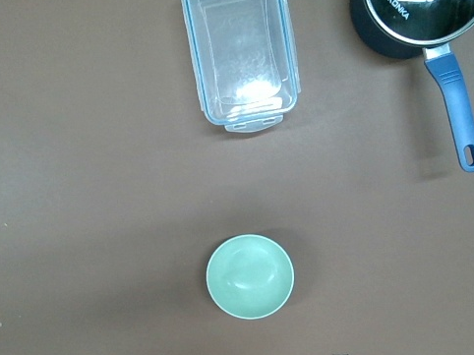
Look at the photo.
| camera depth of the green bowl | 62.2 centimeters |
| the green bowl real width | 13.5 centimeters |
